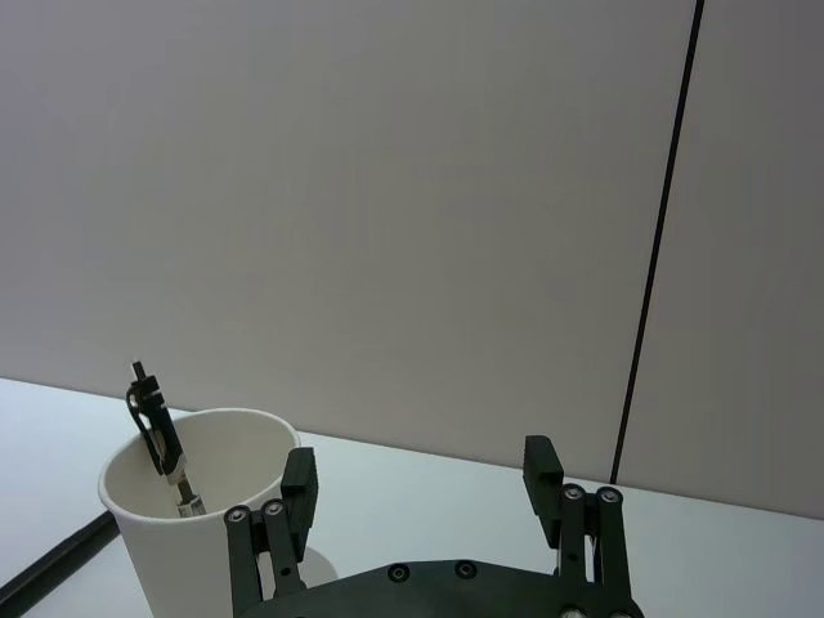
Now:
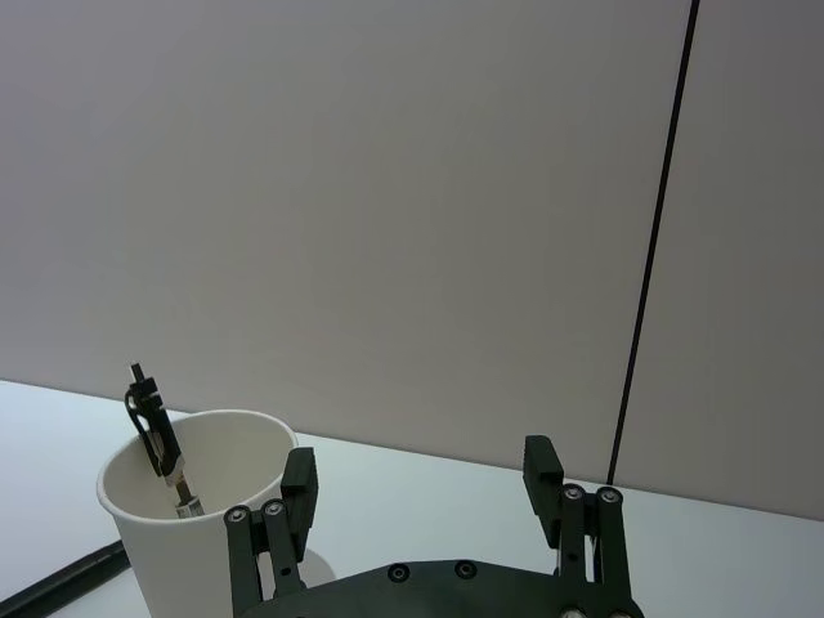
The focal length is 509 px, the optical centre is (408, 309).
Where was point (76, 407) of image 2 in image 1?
[77, 404]
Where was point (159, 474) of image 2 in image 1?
[160, 472]
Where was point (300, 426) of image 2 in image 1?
[302, 425]
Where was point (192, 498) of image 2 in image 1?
[194, 497]
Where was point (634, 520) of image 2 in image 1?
[634, 520]
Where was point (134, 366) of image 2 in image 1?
[135, 364]
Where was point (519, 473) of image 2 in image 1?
[519, 472]
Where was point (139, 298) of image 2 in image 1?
[140, 295]
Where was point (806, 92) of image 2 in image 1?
[810, 92]
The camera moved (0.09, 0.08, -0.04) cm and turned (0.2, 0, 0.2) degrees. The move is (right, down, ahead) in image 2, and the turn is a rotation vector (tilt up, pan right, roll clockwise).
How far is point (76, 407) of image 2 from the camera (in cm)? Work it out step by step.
Match in image 1: (77, 404)
Lens distortion: small
Corrected for the turn = (77, 404) rotated by (-0.2, 0, -0.2) degrees = (77, 407)
Disparity in x = 77 - 76 = 1 px, too small to triangulate
Estimated depth ≈ 49.4 cm
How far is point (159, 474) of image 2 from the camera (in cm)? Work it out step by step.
Match in image 1: (160, 472)
Lens distortion: small
Corrected for the turn = (160, 472) rotated by (-0.2, 0, -0.2) degrees = (160, 475)
Disparity in x = 160 - 159 = 1 px, too small to triangulate
Estimated depth ≈ 26.0 cm
